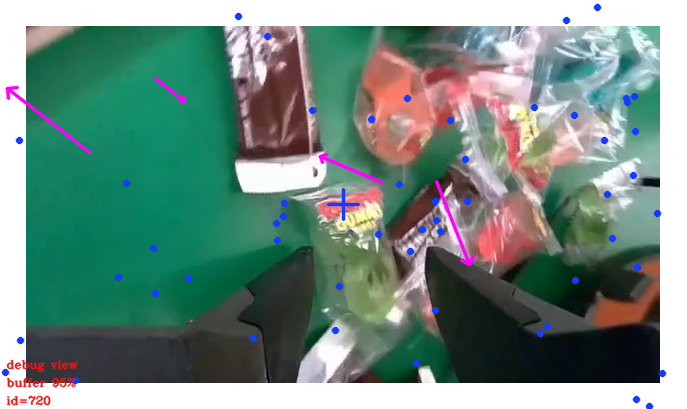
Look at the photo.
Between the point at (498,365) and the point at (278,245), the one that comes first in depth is the point at (498,365).
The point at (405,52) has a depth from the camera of 0.13 m.
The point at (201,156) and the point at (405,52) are 0.09 m apart.
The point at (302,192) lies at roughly 0.11 m from the camera.
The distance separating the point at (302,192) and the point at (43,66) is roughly 0.08 m.
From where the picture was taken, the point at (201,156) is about 0.10 m away.
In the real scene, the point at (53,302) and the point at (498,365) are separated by 0.12 m, point to point.
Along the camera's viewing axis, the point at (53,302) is 0.09 m out.
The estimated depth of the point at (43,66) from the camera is 0.09 m.
